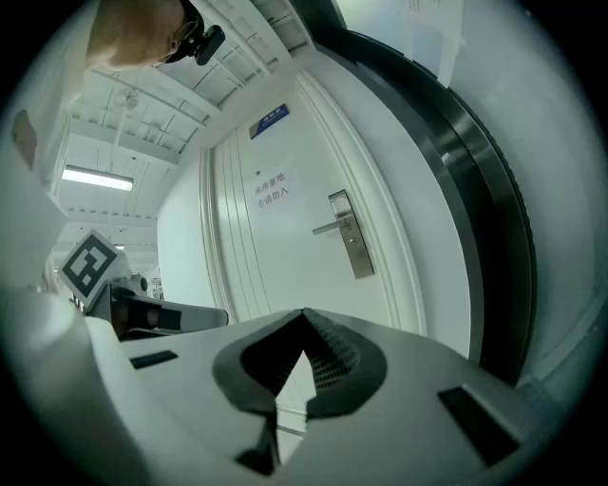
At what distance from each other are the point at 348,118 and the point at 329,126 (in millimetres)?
90

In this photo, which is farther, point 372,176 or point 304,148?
point 304,148

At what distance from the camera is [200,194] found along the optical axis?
0.887m

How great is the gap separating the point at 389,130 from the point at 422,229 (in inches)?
15.74

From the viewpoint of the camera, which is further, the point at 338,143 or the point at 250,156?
the point at 250,156

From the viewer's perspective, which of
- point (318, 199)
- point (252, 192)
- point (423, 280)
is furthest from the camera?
point (252, 192)

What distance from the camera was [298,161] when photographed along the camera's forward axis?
62.4 centimetres

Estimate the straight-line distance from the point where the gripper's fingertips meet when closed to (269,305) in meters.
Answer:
0.631

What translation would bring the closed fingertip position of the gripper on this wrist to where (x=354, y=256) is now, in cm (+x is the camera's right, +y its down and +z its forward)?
(19.0, 0.3, 39.2)

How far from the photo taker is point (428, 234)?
0.374m

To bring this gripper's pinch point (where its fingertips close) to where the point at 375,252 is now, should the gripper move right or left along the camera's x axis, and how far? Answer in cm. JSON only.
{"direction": "right", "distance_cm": 24.4}

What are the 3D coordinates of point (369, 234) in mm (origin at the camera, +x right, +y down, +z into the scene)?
(219, -21, 459)

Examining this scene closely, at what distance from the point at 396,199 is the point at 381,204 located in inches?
2.39

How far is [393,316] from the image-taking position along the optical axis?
404 millimetres

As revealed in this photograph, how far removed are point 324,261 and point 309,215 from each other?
19.7cm

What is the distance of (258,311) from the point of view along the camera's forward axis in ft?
2.248

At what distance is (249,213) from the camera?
29.06 inches

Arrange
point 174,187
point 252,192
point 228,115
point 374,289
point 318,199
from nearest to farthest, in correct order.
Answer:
point 374,289, point 318,199, point 252,192, point 228,115, point 174,187

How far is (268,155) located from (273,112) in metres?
0.341

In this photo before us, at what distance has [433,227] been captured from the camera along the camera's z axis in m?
0.368

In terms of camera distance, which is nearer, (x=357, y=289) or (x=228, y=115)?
(x=357, y=289)

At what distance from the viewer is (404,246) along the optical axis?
0.389 m

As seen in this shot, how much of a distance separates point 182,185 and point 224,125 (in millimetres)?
714

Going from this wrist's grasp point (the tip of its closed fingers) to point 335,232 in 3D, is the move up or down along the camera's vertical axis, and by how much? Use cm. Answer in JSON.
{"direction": "up", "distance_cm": 8.8}

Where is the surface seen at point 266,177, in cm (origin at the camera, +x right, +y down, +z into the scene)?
(-19.6, -33.6, 70.1)

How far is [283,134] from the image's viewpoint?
67.4cm

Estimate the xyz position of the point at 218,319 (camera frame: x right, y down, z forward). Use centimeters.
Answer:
(-10.3, 9.4, 14.5)
